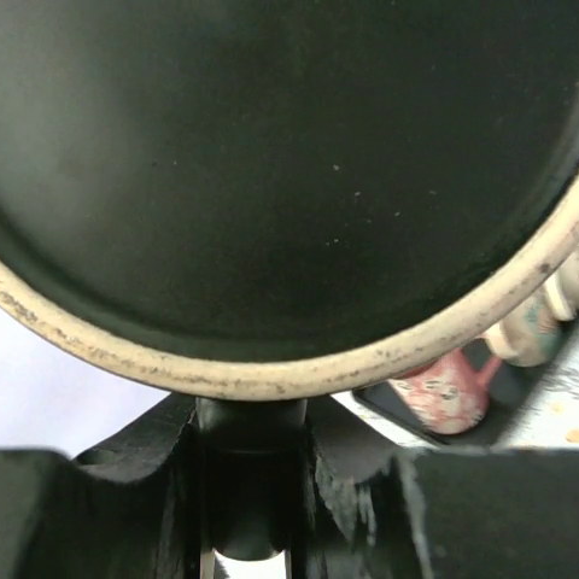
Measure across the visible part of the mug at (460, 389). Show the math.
Actual span ~ 10.3 cm
Opposite edges: (413, 412), (494, 374)
Apparent span = sqrt((494 - 413)**2 + (412 - 374)**2) = 89 px
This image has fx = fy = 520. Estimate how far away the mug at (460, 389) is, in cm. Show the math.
Depth = focal length * actual span / apparent span = 520 * 10.3 / 89 = 60.2 cm
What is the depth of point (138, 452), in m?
0.08
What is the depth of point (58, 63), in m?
0.08
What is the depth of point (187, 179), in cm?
8.2
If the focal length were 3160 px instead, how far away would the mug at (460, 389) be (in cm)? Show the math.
Depth = focal length * actual span / apparent span = 3160 * 10.3 / 89 = 365.7 cm
